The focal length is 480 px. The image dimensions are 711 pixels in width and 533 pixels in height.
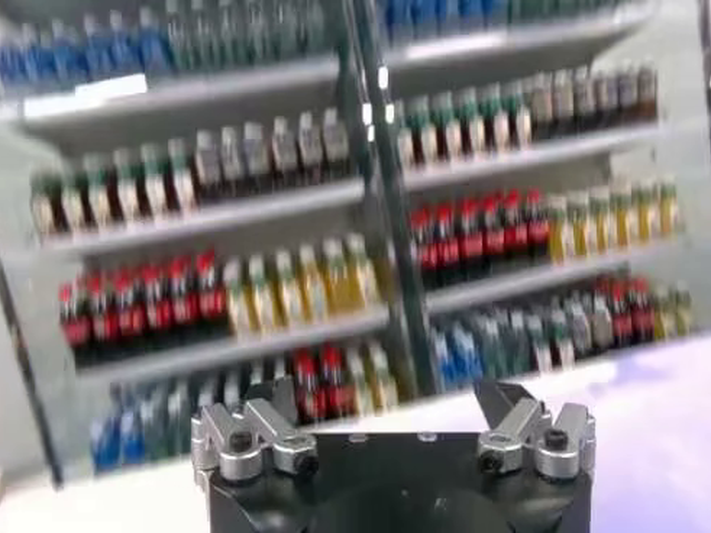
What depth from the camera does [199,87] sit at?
46.17 inches

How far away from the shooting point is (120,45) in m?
1.135

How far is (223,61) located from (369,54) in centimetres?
38.0

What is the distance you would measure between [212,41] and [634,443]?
124.4 centimetres

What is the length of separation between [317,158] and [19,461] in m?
1.464

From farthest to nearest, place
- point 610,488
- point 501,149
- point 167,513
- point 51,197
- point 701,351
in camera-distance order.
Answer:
point 501,149 > point 51,197 > point 701,351 > point 167,513 > point 610,488

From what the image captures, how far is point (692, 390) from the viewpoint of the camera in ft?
1.394

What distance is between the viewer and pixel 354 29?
117.8cm

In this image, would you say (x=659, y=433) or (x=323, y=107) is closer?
(x=659, y=433)

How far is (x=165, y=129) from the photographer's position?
1.253 m

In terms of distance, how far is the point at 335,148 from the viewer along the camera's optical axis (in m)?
1.238

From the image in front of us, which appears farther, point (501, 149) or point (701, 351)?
point (501, 149)

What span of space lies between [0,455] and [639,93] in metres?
2.360

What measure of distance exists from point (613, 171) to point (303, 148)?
957 millimetres

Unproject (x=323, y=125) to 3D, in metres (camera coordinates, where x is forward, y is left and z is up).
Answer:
(1.281, 0.085, 0.376)

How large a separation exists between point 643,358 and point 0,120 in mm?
1364

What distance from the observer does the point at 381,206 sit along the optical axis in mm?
1240

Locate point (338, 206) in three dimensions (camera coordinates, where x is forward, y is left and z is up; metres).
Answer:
(1.350, 0.049, 0.168)

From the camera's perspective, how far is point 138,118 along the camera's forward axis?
1.186 m

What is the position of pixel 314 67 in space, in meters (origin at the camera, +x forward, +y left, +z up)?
(1.257, 0.106, 0.521)

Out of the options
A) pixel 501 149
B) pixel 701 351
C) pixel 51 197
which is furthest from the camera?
pixel 501 149

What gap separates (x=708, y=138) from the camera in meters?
1.393

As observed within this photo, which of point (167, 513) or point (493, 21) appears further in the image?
point (493, 21)
